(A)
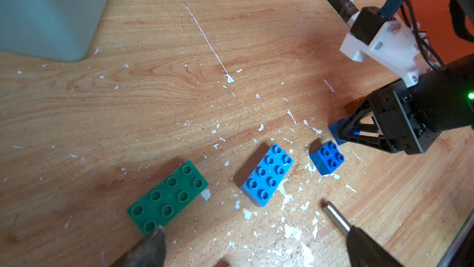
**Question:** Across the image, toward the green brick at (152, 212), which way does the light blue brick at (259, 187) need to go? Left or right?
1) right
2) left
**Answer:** 2) left

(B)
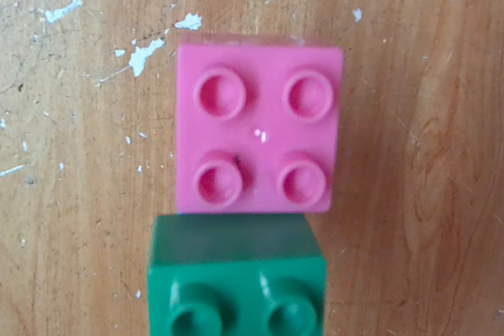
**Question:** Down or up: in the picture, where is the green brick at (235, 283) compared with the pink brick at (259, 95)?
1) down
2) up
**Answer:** 1) down

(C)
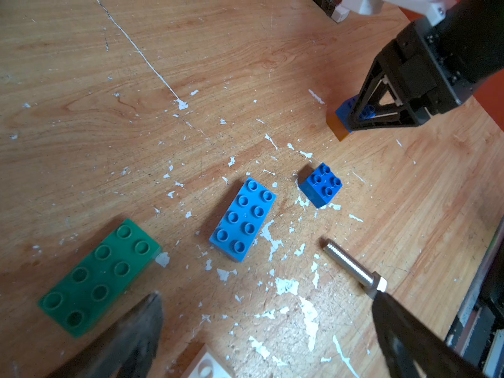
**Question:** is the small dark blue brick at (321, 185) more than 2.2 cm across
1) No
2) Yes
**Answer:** 2) Yes

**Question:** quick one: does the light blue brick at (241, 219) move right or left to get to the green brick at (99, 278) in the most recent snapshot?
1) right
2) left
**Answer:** 2) left

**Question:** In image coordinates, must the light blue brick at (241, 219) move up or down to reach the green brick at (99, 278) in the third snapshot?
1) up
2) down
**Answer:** 2) down

